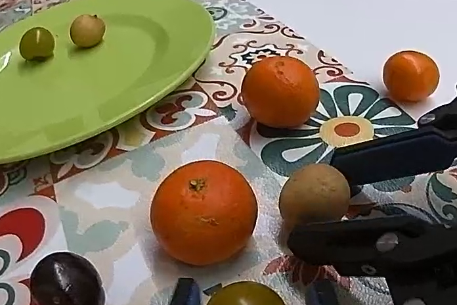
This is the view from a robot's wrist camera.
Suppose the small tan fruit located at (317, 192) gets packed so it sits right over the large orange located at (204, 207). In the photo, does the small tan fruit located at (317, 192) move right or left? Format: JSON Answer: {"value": "left"}
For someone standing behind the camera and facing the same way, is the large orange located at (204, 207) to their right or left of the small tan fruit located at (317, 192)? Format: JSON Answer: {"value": "left"}
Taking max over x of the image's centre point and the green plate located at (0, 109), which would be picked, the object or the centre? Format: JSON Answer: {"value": "the centre"}
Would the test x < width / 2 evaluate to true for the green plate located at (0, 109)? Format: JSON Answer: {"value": "yes"}
